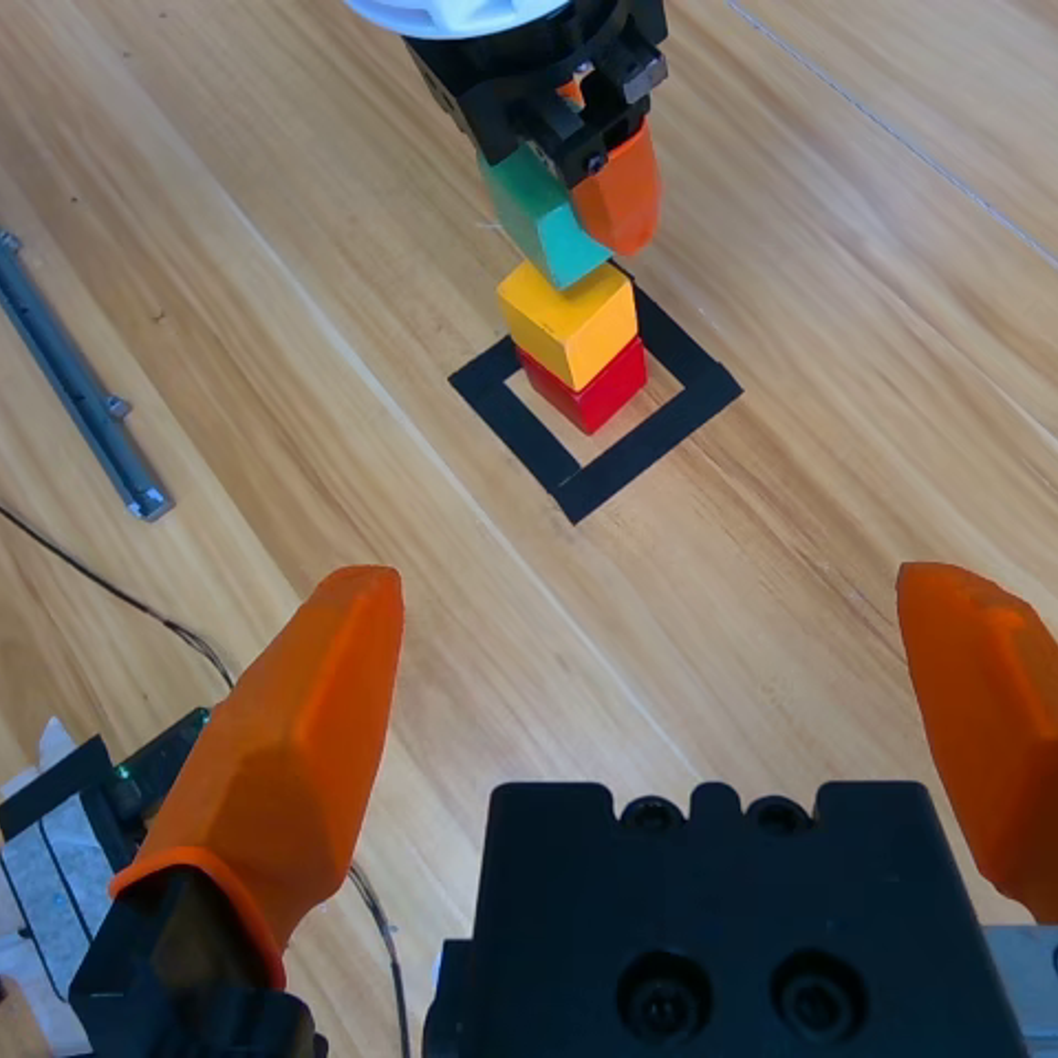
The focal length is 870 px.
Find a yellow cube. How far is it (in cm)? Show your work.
Pixel: (576, 329)
Endpoints: (524, 262), (616, 354)
Span in pixels = √((616 − 524)² + (354 − 262)²) = 130 px
Actual span ≈ 5.3 cm
Depth = focal length × actual span / span in pixels = 870 × 5.3 / 130 = 35.5 cm
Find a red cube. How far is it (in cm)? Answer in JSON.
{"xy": [589, 406], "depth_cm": 38.6}
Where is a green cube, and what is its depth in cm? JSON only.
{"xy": [536, 214], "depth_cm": 27.9}
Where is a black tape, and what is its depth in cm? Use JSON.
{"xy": [580, 486], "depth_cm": 40.1}
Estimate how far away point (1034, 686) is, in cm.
11.1
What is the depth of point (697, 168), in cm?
44.6
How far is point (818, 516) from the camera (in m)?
0.384
